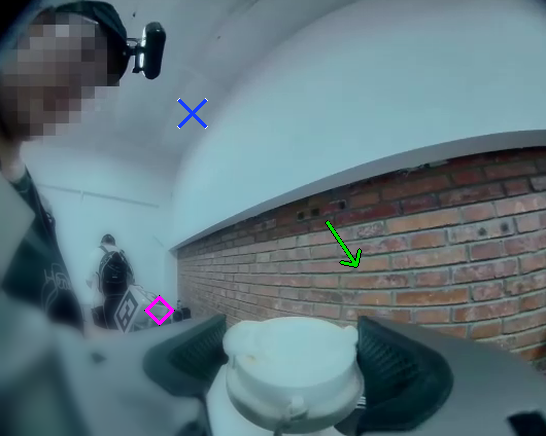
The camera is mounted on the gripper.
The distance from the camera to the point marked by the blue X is 6.2ft.
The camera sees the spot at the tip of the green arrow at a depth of 1.5ft.
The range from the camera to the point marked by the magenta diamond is 0.6ft.
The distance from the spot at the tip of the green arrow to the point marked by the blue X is 8.5ft.
